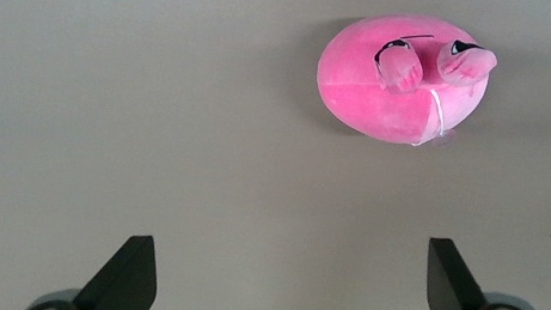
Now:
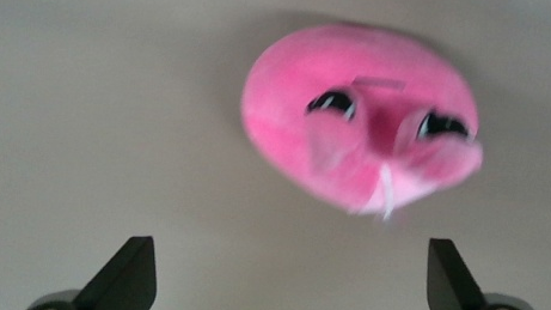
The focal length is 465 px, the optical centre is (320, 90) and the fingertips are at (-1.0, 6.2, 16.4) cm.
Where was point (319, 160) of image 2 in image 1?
[394, 79]
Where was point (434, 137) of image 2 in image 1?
[462, 51]
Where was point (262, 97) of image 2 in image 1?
[339, 67]
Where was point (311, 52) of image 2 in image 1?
[365, 30]
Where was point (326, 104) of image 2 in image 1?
[390, 45]
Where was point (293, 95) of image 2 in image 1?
[361, 57]
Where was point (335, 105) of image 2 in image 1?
[396, 44]
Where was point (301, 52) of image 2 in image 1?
[358, 32]
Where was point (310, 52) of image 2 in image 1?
[364, 30]
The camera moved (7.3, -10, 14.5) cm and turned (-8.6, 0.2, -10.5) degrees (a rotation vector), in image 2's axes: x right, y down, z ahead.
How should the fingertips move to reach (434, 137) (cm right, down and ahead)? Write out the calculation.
In image 1: (462, 51)
Lens distortion: small
With the camera's turn undone = (462, 51) rotated by (8.6, -0.2, 10.5) degrees = (474, 7)
Parallax in y = 7 - 137 = -130 px
Pixels from centre = 7 - 90 = -83 px
Depth = (focal length * move down - pixels from centre * move ahead) / parallax = (465 * (-10) - (-83) * 14.5) / (-130) = (-4650 - (-1203.5)) / (-130) = -3446.5 / (-130) = 26.5 cm
Right of the camera = (x - centre x) * depth / focal length = (434 - 320) * 26.5 / 465 = 6.5 cm
Down from the camera = (y - centre y) * depth / focal length = (137 - 90) * 26.5 / 465 = 2.7 cm
From the fingertips = (right, down, depth) - fingertips = (6.5, 2.7, 26.5) - (-1.0, 6.2, 16.4) = (7.5, -3.5, 10.1) cm
Between the fingers? no
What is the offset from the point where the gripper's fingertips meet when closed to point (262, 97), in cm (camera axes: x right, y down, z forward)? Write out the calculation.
In image 1: (339, 67)
Lens distortion: small
With the camera's turn undone = (339, 67) rotated by (8.6, -0.2, 10.5) degrees = (348, 0)
Parallax in y = 0 - 97 = -97 px
Pixels from centre = 0 - 90 = -90 px
Depth = (focal length * move down - pixels from centre * move ahead) / parallax = (465 * (-10) - (-90) * 14.5) / (-97) = (-4650 - (-1305)) / (-97) = -3345 / (-97) = 34.5 cm
Right of the camera = (x - centre x) * depth / focal length = (262 - 320) * 34.5 / 465 = -4.3 cm
Down from the camera = (y - centre y) * depth / focal length = (97 - 90) * 34.5 / 465 = 0.5 cm
From the fingertips = (right, down, depth) - fingertips = (-4.3, 0.5, 34.5) - (-1.0, 6.2, 16.4) = (-3.3, -5.7, 18.1) cm
Between the fingers? no
